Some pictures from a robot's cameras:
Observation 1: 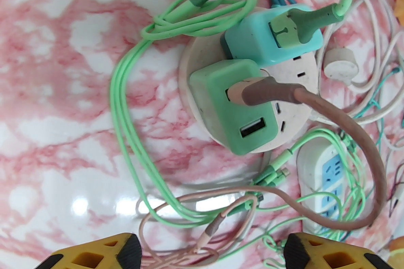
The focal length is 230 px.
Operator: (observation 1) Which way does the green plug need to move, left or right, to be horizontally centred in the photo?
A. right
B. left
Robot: B.
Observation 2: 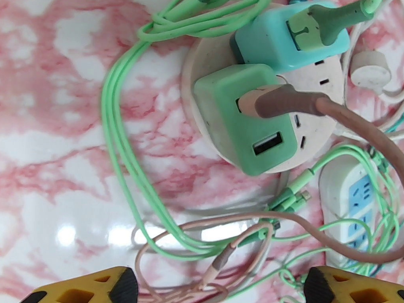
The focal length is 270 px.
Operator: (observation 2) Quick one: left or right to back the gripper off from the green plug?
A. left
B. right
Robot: A.
